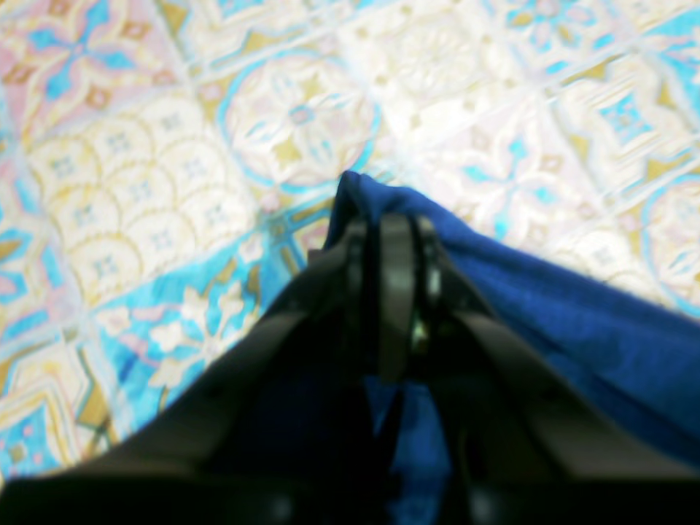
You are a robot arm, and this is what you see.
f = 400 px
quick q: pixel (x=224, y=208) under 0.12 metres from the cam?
No

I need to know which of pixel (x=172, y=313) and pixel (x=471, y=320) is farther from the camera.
pixel (x=172, y=313)

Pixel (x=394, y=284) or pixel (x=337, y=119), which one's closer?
pixel (x=394, y=284)

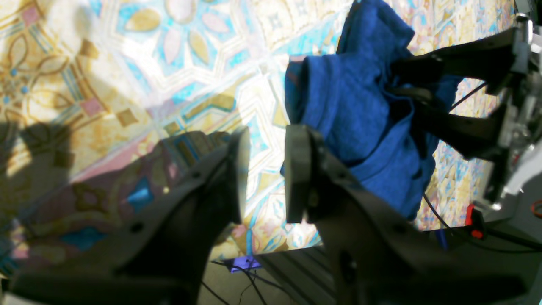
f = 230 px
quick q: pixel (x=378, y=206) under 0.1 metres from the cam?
Yes

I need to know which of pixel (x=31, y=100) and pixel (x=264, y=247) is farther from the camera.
pixel (x=264, y=247)

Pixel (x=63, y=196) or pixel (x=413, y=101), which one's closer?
pixel (x=63, y=196)

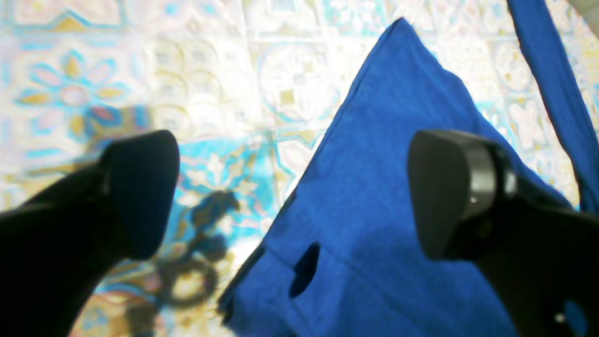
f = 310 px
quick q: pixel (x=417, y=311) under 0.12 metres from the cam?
No

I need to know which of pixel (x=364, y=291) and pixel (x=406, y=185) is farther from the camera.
pixel (x=406, y=185)

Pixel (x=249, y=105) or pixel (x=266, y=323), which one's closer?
pixel (x=266, y=323)

